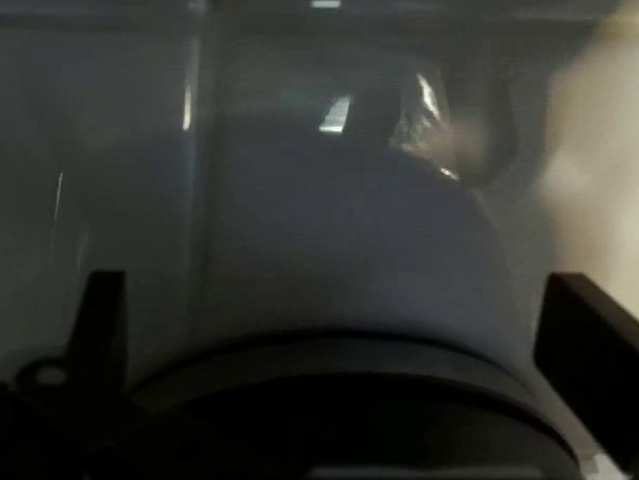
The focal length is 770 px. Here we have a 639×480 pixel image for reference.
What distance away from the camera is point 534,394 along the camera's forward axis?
22.7 centimetres

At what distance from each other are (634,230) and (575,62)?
0.175ft

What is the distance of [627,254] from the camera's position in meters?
0.195

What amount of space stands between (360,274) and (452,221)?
2.5 cm

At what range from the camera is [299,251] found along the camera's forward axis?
7.05 inches

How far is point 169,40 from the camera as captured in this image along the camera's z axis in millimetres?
134

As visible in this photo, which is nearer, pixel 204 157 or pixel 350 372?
pixel 204 157

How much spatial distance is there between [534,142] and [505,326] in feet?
0.201

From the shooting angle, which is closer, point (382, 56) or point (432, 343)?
point (382, 56)

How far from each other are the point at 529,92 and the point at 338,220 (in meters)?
0.046

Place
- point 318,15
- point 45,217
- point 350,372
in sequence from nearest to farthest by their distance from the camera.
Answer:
point 318,15
point 45,217
point 350,372

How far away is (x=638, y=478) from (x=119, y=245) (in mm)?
113

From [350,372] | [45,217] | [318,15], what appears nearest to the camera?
[318,15]

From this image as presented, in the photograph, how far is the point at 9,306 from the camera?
0.590ft

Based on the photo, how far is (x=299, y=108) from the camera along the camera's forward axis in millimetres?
150

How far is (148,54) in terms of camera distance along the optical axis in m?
0.135

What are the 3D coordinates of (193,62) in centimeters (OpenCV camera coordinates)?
(-2.3, -3.3, 13.8)

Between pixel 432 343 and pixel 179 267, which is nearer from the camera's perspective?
pixel 179 267

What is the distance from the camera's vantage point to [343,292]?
0.192 metres

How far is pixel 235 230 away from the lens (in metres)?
0.172

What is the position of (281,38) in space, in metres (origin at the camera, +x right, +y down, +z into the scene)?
(-0.007, -0.036, 0.138)

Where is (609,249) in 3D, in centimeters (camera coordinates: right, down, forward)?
(6.5, 0.2, 19.2)

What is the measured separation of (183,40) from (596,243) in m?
0.109
